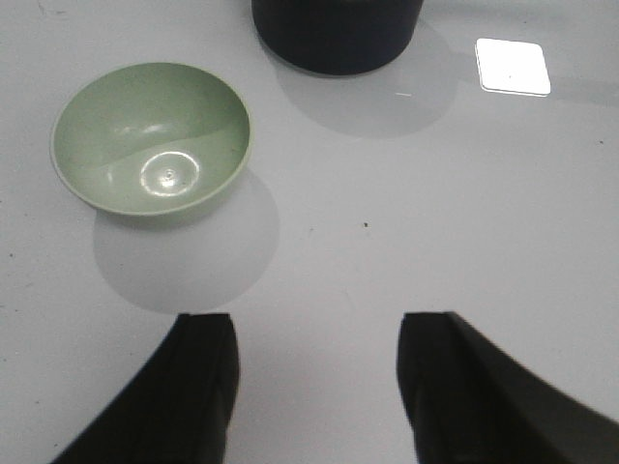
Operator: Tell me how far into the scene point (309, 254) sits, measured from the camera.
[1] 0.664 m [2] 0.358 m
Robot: [2]
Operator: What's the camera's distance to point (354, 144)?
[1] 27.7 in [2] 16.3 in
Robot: [2]
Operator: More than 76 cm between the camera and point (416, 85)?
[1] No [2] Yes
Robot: [1]
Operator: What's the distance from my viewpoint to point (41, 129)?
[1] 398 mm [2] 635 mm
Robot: [1]
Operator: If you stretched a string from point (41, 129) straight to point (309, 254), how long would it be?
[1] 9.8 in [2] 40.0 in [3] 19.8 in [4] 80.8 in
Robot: [1]
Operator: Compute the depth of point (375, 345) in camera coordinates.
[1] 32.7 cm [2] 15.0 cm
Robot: [1]
